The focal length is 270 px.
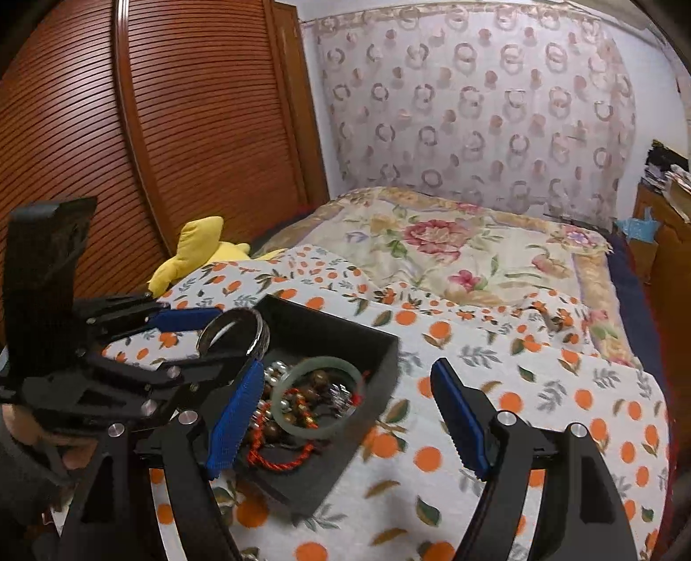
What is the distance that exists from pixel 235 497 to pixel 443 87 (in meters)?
2.05

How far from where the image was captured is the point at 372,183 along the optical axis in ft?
6.91

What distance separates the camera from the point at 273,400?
189 millimetres

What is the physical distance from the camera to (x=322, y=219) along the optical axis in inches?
43.82

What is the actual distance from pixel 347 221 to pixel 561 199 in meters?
1.51

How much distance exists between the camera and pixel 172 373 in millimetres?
108

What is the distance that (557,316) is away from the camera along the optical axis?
42.2 centimetres

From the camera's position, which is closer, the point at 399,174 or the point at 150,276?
the point at 150,276

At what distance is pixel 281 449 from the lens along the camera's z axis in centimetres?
17.1

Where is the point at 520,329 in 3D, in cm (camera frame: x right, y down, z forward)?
(33.7, 9.0, 44.2)

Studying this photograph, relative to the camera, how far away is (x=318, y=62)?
164.9 centimetres

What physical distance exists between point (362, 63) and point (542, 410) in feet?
7.17

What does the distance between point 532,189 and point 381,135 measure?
1.16m

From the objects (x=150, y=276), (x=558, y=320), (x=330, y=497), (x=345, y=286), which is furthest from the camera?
(x=150, y=276)

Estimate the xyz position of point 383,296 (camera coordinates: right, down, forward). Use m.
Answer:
(0.093, 0.038, 0.660)

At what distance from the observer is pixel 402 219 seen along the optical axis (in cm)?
113.8

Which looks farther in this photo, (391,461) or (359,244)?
(359,244)
